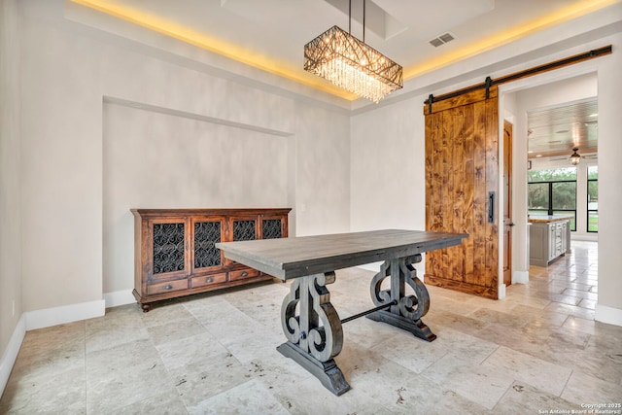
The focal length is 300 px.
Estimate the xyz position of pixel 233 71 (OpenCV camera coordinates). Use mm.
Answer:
(-989, -1741, 3795)

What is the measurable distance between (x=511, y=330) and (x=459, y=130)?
2555 millimetres

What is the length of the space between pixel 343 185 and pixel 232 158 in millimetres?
2178

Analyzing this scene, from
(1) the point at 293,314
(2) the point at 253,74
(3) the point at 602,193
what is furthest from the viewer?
(2) the point at 253,74

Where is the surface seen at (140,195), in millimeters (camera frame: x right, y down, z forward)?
(-2041, -140, 3549)

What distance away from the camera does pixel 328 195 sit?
533 centimetres

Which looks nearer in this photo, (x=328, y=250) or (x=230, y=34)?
(x=328, y=250)

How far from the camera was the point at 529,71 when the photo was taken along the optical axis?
3.43 meters

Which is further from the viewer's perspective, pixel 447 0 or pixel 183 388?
pixel 447 0

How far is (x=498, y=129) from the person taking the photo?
12.1 ft

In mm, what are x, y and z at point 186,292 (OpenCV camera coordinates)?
(-1446, 979, 3434)

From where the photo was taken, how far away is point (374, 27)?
3.25 meters

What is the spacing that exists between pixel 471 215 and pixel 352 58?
270cm

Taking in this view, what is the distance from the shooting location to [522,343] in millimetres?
2475

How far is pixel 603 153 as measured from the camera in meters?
3.00

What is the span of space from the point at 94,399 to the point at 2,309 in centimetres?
93

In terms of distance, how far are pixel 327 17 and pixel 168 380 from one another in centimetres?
336

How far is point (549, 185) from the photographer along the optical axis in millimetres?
11094

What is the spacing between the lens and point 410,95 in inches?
180

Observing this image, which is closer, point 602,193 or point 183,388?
point 183,388

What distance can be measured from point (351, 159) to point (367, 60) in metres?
3.18

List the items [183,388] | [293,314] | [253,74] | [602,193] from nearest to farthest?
[183,388]
[293,314]
[602,193]
[253,74]

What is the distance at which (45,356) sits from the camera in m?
2.25
